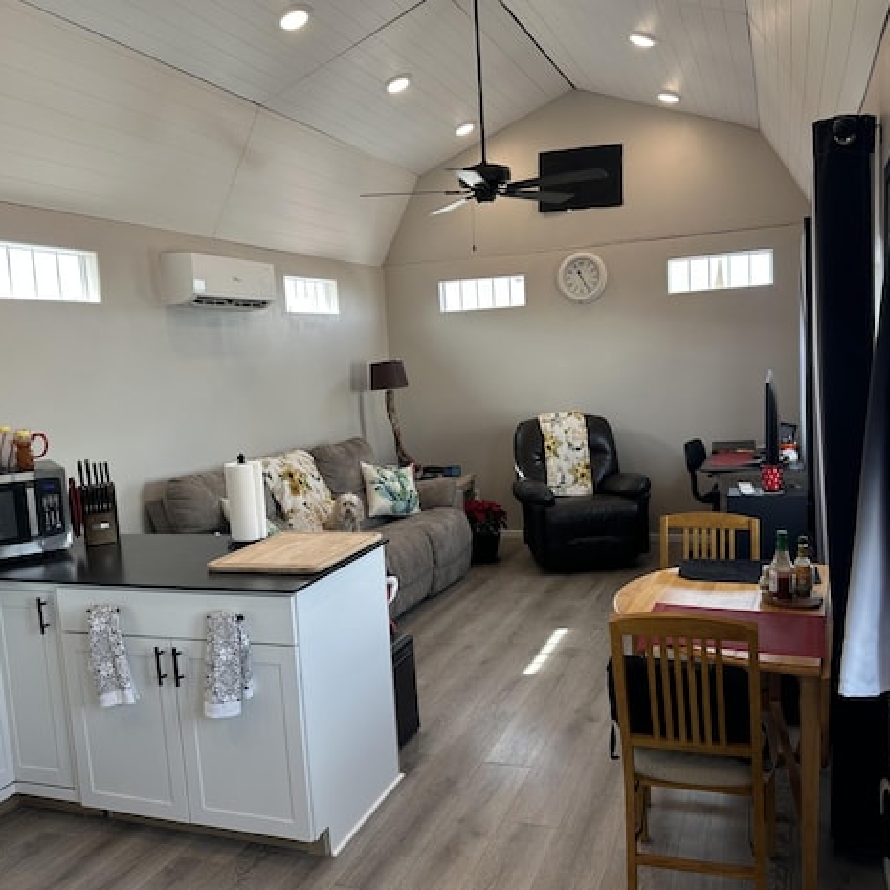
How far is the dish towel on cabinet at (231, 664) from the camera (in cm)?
256.4
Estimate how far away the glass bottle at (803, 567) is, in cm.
258.2
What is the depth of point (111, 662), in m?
2.719
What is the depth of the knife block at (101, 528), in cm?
345.5
